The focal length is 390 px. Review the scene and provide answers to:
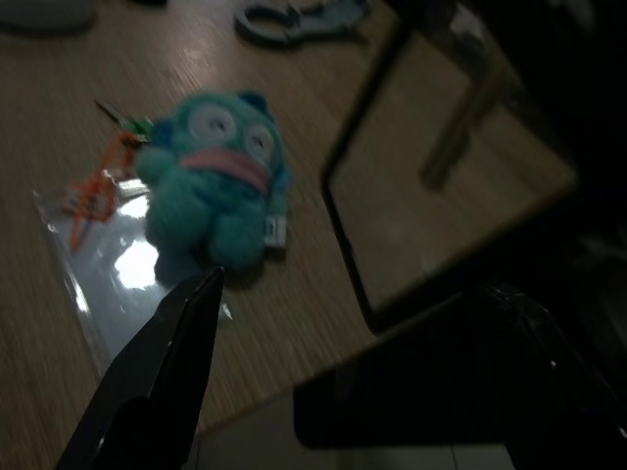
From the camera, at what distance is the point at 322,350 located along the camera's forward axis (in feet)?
0.652

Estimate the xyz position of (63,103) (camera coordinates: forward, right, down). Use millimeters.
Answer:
(250, -163, -87)

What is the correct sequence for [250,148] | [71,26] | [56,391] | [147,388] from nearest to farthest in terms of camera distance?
[147,388] < [56,391] < [250,148] < [71,26]

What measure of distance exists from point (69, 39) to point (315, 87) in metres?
0.190

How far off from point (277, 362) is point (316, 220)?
0.093 m

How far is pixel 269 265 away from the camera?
219 millimetres

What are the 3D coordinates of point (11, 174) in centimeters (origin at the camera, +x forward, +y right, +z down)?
(20.9, -16.4, -3.4)

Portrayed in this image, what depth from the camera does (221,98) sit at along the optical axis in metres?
0.215

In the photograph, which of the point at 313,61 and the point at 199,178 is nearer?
the point at 199,178

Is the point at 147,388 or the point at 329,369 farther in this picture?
the point at 329,369

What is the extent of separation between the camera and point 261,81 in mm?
319

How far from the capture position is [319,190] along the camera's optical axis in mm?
262

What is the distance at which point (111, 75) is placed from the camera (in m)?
0.277

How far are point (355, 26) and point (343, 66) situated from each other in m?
0.063

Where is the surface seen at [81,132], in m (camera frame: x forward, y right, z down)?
(0.239, -0.144, -0.065)

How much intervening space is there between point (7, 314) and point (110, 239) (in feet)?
0.177

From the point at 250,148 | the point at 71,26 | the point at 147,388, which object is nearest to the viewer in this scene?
the point at 147,388

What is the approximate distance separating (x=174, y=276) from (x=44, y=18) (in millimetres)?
230

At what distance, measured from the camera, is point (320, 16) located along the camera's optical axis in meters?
0.401

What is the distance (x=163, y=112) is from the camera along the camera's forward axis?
0.268 m

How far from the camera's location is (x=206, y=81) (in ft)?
0.982

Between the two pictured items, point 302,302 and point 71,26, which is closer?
point 302,302

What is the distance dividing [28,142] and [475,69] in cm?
23.9
